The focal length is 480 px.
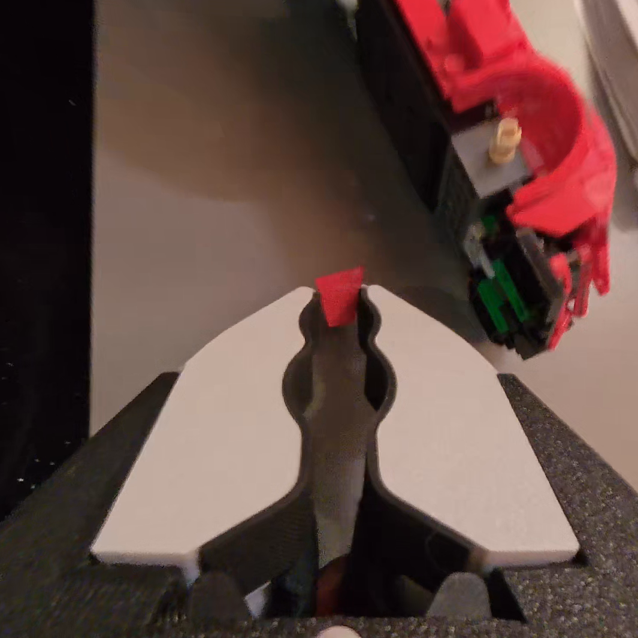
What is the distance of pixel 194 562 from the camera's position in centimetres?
6.3

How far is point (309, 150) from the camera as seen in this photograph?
0.577 ft

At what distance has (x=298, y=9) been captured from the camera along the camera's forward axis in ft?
0.617

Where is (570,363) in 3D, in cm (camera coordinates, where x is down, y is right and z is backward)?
(1.5, 8.5, -15.6)

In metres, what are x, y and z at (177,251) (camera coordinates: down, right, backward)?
(-0.023, -0.048, -0.170)

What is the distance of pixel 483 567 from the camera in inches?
2.42

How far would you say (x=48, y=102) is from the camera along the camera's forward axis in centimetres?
19.6

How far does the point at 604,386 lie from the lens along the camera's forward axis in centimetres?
15.4

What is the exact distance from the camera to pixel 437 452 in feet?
0.253

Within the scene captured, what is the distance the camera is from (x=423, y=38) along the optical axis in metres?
0.110

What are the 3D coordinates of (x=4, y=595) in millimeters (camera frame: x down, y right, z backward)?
(34, -38, -61)

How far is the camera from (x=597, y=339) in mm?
157
